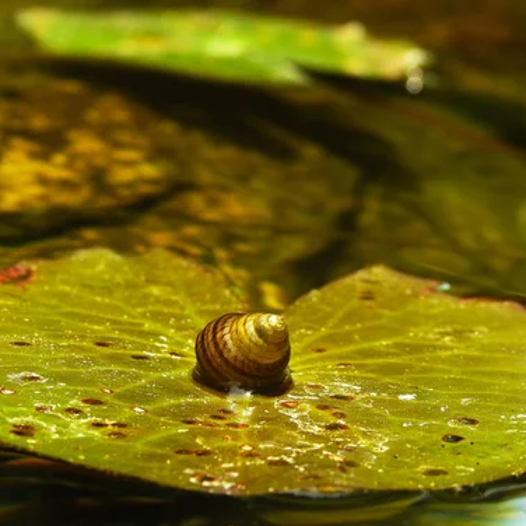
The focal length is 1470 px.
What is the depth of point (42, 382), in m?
0.305
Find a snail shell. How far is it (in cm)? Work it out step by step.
Pixel: (244, 353)
Endpoints: (196, 353), (290, 353)
Apparent span = 290 - 196 = 94 px
Real span ~ 2.0 cm
Depth = focal length * real span / apparent span = 1470 * 2.0 / 94 = 31.3 cm
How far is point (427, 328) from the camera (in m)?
0.354
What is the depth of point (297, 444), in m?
0.292
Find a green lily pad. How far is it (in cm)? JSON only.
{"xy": [315, 434], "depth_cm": 29.7}
